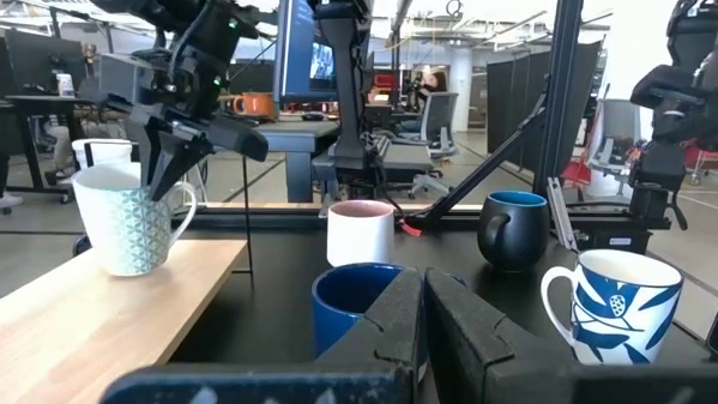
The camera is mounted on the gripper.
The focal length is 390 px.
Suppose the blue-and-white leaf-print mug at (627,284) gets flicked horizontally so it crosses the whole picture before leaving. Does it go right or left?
Left.
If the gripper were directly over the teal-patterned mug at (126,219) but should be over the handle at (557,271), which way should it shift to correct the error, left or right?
Right.
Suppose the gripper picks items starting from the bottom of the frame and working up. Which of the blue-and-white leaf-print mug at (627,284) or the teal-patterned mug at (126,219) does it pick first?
The blue-and-white leaf-print mug.
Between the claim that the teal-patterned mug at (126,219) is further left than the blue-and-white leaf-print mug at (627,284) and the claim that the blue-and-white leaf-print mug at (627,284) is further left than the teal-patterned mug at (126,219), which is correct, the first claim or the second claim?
The first claim.
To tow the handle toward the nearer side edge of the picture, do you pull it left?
No.
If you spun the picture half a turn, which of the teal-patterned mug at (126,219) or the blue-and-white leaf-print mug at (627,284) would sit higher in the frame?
The blue-and-white leaf-print mug.
